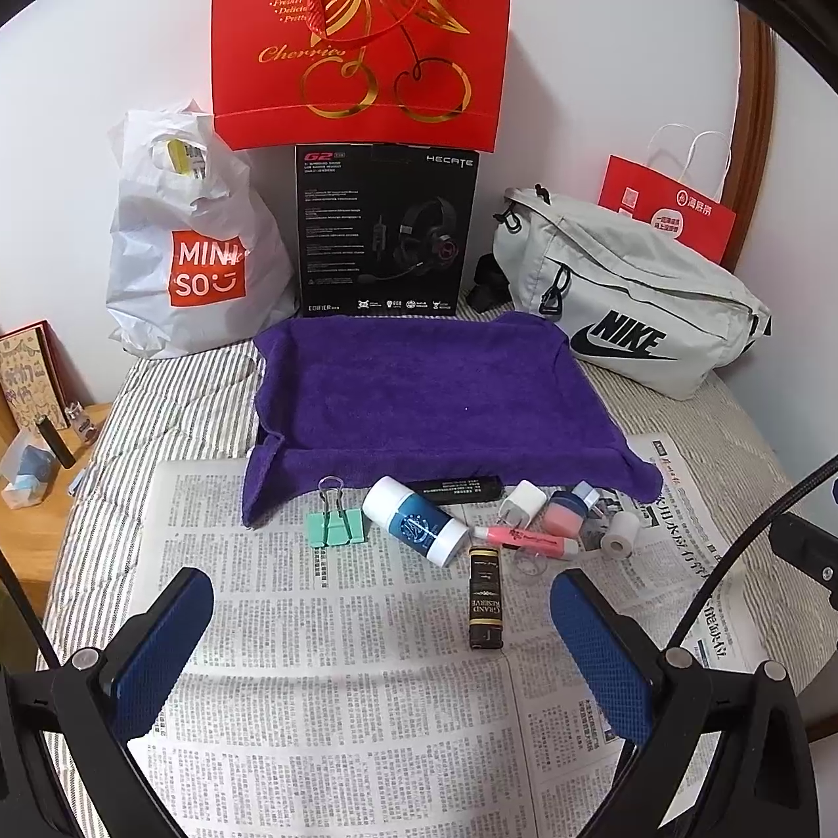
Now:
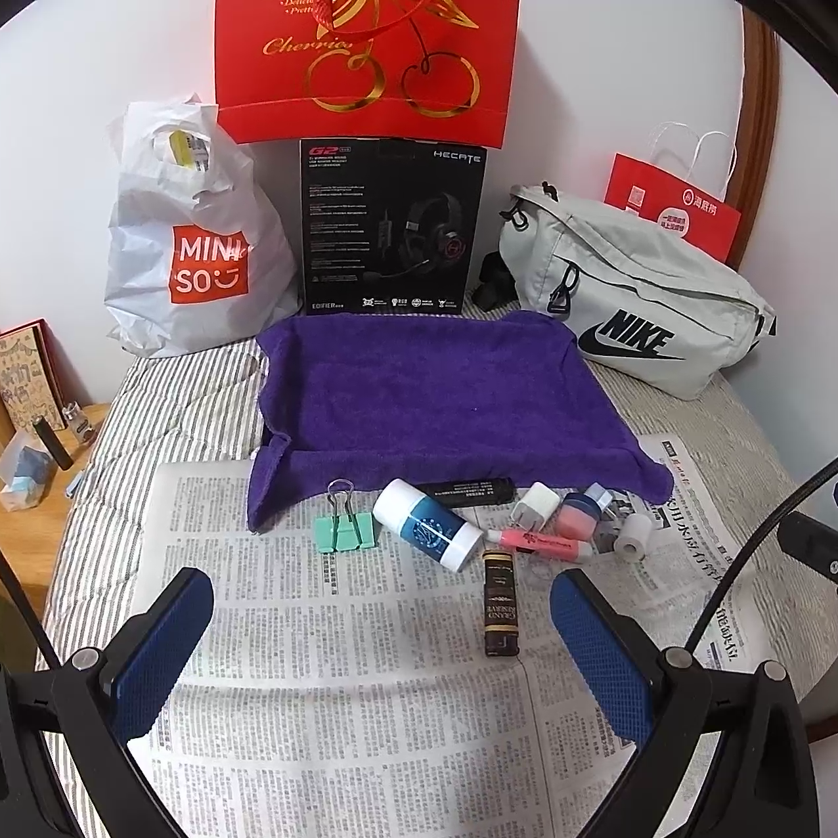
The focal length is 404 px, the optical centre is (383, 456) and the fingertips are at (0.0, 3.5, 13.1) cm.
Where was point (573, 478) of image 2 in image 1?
[562, 476]
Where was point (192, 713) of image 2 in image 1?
[186, 700]
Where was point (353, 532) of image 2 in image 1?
[343, 528]
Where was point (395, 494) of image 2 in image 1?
[383, 491]
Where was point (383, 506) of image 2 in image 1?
[371, 502]
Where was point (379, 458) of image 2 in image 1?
[370, 457]
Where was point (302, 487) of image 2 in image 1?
[295, 484]
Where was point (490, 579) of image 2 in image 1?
[476, 574]
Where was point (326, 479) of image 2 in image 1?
[317, 477]
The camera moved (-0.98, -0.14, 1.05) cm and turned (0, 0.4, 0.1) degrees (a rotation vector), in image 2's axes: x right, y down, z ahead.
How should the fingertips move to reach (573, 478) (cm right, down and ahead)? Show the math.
Match in image 1: (562, 476)
Lens distortion: too large to triangulate
Depth by eye ≈ 32.5 cm
Right of the camera ≈ 16.6 cm
Down from the camera ≈ 1.9 cm
Offset = (right, down, depth) - fingertips = (16.6, 1.9, 32.5) - (0.0, 3.5, 13.1) = (16.6, -1.6, 19.4) cm
Would closing now pinch that exact spot? no
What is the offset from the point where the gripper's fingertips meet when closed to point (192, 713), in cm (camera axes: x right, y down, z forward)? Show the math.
Match in image 1: (186, 700)
Lens distortion: too large to triangulate
Depth by eye ≈ 19.6 cm
Right of the camera ≈ -12.0 cm
Down from the camera ≈ 16.2 cm
Offset = (right, down, depth) - fingertips = (-12.0, 16.2, 19.6) - (0.0, 3.5, 13.1) = (-12.0, 12.7, 6.5) cm
Would closing now pinch that exact spot? no
